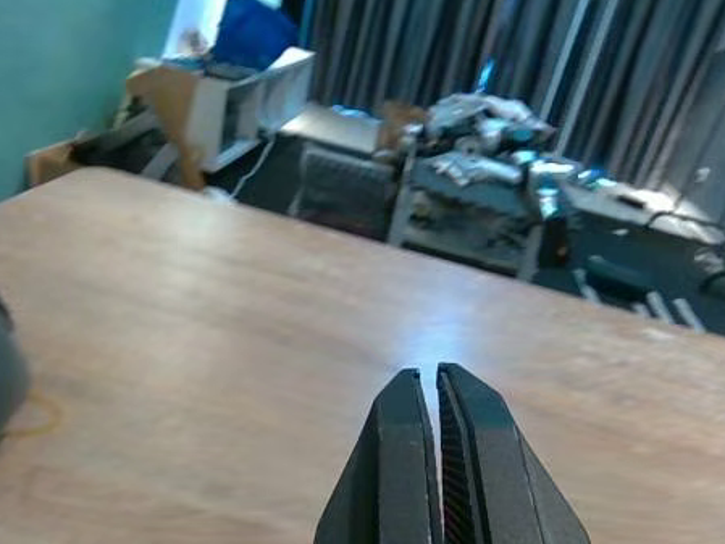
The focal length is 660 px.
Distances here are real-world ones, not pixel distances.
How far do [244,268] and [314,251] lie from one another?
0.299ft

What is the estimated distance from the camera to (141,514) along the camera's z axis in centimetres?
29.0

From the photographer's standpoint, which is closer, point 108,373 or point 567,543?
point 567,543

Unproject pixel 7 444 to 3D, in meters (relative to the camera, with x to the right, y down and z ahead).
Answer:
(-0.173, 0.084, 0.309)

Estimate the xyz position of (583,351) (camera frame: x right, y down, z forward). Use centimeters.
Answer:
(19.4, 7.0, 56.6)

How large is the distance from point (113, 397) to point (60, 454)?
2.07 inches

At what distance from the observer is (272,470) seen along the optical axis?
13.22 inches

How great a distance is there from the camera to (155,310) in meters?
0.46

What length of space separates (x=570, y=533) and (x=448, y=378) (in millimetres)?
31

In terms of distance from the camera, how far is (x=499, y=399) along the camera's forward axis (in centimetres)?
9.0

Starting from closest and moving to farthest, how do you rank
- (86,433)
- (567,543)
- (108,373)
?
(567,543)
(86,433)
(108,373)

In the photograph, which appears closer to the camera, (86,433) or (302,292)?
(86,433)

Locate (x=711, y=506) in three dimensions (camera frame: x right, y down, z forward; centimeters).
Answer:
(22.0, 14.8, 40.2)

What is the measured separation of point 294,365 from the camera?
436mm

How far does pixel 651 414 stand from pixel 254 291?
32.3cm

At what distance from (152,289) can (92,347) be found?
0.302 ft

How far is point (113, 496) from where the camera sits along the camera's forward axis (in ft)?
0.97

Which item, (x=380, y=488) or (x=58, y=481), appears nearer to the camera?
(x=380, y=488)

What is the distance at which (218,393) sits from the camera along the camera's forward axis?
1.273ft

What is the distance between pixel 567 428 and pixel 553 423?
0.01 m

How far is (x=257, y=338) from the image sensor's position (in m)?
0.46

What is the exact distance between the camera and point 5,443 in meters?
0.31

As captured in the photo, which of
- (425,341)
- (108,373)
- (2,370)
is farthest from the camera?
(425,341)
